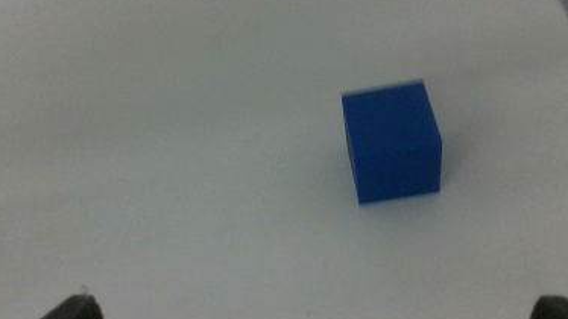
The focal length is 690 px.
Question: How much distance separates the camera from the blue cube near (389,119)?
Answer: approximately 38.5 cm

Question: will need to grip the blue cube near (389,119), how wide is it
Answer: approximately 5.0 cm

